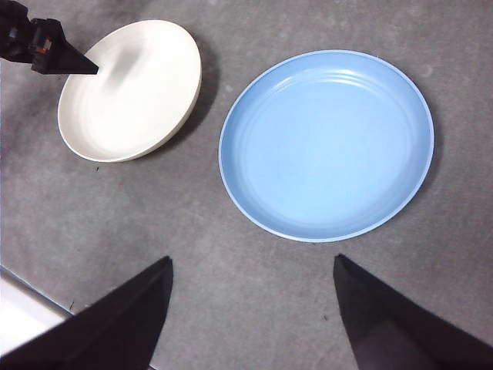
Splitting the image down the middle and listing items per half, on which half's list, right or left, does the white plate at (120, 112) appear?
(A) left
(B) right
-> (A) left
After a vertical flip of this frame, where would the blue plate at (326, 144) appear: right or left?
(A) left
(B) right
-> (B) right
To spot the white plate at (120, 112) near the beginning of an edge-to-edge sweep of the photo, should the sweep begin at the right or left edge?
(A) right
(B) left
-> (B) left
